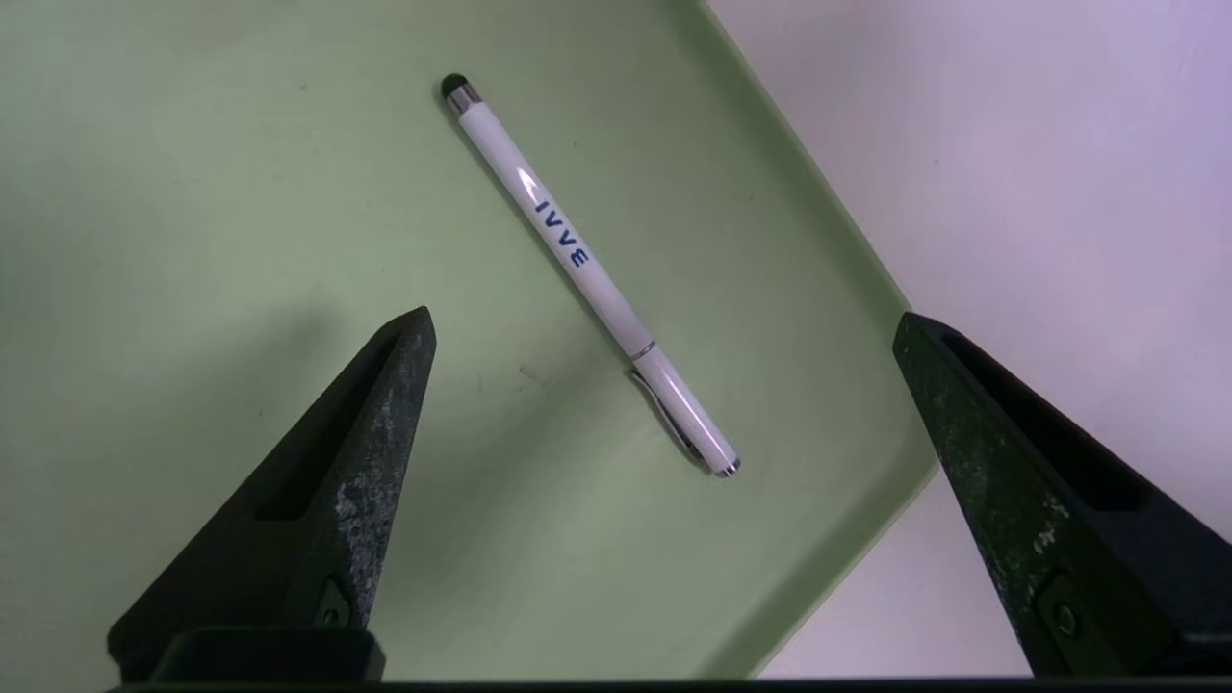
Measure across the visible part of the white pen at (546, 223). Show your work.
Actual size ~ 13.8 cm
Edge pixels: (444, 80), (727, 476)
Size in the image = sqrt((727 - 444)**2 + (476 - 80)**2) = 487 px
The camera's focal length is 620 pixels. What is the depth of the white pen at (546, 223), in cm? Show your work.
Depth = focal length * actual size / size in the image = 620 * 13.8 / 487 = 17.6 cm
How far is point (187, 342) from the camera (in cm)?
15.2
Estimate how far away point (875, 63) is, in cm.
21.5
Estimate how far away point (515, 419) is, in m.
0.176
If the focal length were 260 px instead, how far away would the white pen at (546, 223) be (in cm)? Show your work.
Depth = focal length * actual size / size in the image = 260 * 13.8 / 487 = 7.4 cm
